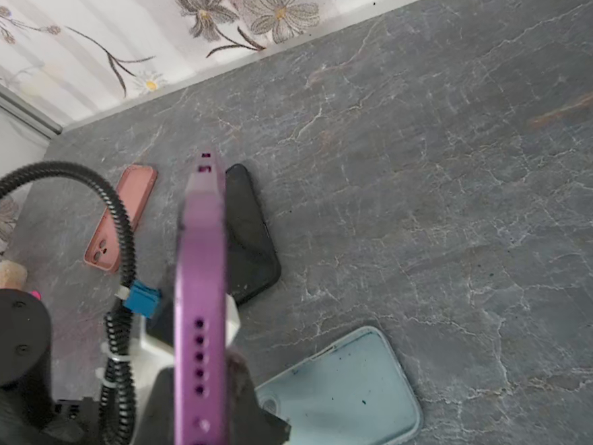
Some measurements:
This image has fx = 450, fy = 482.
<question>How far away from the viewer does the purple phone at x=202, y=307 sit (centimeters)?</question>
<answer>around 7.0 cm</answer>
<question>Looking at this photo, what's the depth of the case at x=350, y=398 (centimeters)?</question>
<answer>around 39.9 cm</answer>
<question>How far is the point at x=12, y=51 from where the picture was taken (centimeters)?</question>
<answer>around 70.4 cm</answer>
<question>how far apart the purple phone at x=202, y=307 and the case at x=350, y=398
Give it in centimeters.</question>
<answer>around 35.1 cm</answer>
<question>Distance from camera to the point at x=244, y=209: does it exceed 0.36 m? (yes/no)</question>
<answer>yes</answer>
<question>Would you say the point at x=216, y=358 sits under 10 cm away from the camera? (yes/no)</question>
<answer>yes</answer>
